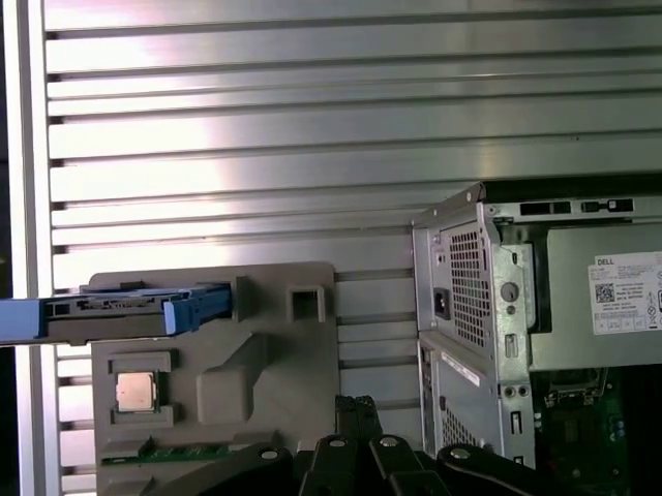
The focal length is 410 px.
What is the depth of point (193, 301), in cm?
23.3
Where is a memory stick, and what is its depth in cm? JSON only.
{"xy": [176, 453], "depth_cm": 34.1}
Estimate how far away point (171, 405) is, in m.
0.350
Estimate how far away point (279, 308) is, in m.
0.366
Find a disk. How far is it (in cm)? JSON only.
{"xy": [125, 311], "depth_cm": 21.5}
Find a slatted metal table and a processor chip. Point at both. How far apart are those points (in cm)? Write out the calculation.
Slatted metal table: pixel (310, 123), depth ≈ 37.8 cm
Processor chip: pixel (136, 391), depth ≈ 34.6 cm
Offset across the image ≈ 28.0 cm
Depth offset = 37.8 - 34.6 = 3.2 cm
Straight-line distance = sqrt(offset across the image^2 + depth offset^2) = sqrt(28.0^2 + 3.2^2) = 28.2 cm
